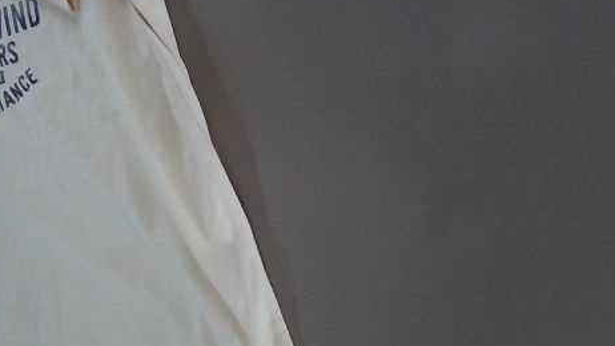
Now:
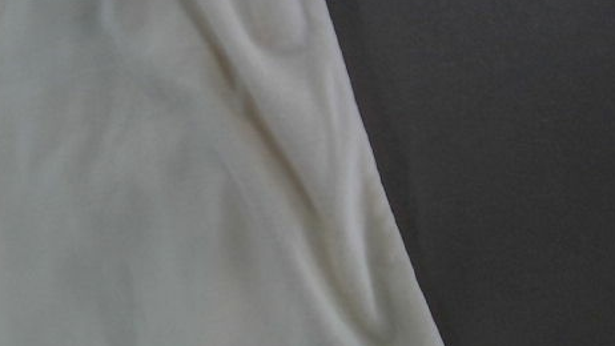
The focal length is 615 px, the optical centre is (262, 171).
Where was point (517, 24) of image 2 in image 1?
[347, 231]
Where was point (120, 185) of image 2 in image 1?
[148, 308]
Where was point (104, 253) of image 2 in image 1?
[144, 342]
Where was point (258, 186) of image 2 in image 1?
[215, 317]
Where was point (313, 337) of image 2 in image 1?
out of view
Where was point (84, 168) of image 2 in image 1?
[130, 297]
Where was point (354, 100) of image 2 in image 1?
[266, 267]
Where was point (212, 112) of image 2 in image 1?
[189, 276]
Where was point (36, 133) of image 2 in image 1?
[104, 276]
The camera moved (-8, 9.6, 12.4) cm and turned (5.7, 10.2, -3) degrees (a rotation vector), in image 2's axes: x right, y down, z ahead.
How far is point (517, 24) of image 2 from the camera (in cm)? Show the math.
Match in image 1: (347, 231)
Lens distortion: small
Corrected for the turn = (347, 231) rotated by (-5.7, -10.2, 3) degrees = (232, 294)
Shift in x = 232 - 517 = -285 px
Pixels from centre = 232 - 262 = -30 px
Depth = (focal length × move right - pixels from centre × move ahead) / shift = (615 × (-8) - (-30) × 12.4) / (-285) = (-4920 - (-372)) / (-285) = -4548 / (-285) = 16.0 cm
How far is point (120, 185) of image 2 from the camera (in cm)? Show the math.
Match in image 1: (148, 308)
Lens distortion: small
Corrected for the turn = (148, 308) rotated by (-5.7, -10.2, 3) degrees = (15, 373)
Shift in y = 373 - 185 = 188 px
Pixels from centre = 373 - 171 = 202 px
Depth = (focal length × move down - pixels from centre × move ahead) / shift = (615 × 9.6 - 202 × 12.4) / 188 = (5904 - 2504.8) / 188 = 3399.2 / 188 = 18.1 cm
